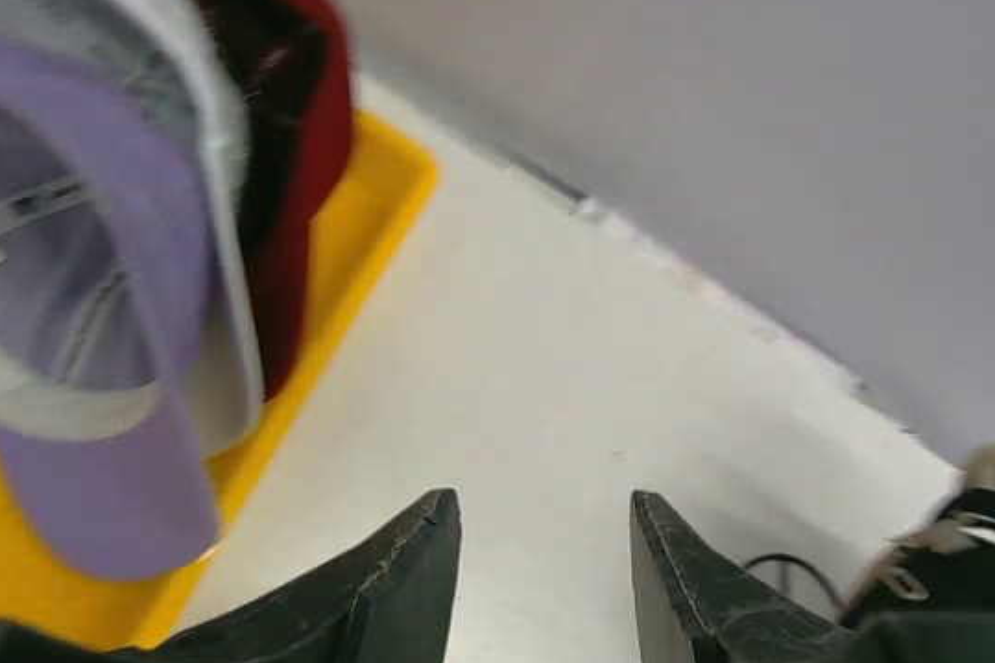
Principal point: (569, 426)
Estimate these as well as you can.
Using camera axes x right, y down, z forward, what displacement in centimeters would take the gripper's fingertips to the lavender hat? (-25.3, -5.6, 23.7)
Give me the position of the brim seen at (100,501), taking the gripper's closed fingertip point as the reference, in centimeters along the camera axes (x right, y down, z forward). (-22.5, 2.0, 20.4)
